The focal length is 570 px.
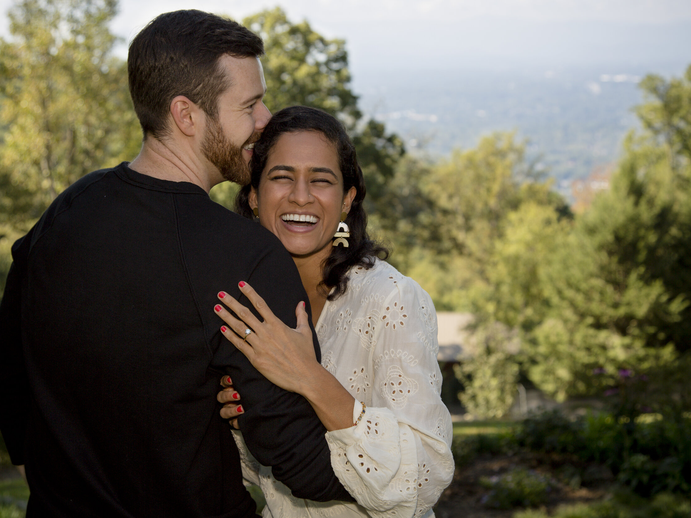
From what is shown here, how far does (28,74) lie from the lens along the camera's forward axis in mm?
17204

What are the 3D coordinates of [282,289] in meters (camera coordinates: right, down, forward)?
(-0.18, 0.08, 1.58)

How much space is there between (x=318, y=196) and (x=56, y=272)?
113cm

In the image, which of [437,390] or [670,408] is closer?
[437,390]

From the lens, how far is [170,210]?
1.51 m

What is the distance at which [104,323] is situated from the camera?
1.47 meters

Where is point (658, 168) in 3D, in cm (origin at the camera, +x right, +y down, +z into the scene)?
(1601, -461, 2936)

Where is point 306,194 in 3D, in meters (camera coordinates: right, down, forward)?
(-0.16, -0.27, 2.36)

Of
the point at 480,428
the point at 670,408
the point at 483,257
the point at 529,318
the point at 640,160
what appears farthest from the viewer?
the point at 483,257

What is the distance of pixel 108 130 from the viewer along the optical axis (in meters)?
19.2

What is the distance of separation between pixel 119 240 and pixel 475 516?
5.51 metres

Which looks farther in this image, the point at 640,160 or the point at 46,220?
the point at 640,160

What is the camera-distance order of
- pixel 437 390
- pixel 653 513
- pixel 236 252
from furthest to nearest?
pixel 653 513, pixel 437 390, pixel 236 252

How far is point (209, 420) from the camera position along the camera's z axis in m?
1.59

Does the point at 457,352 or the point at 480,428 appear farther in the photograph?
the point at 457,352

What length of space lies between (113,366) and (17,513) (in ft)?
17.0

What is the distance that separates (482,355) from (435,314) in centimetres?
1782

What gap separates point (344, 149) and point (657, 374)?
703 cm

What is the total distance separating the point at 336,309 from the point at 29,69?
18655 mm

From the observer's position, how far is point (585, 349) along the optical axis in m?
20.8

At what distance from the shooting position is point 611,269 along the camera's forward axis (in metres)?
19.6

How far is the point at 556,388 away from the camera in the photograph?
73.8 feet

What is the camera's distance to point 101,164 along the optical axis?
18.7 metres
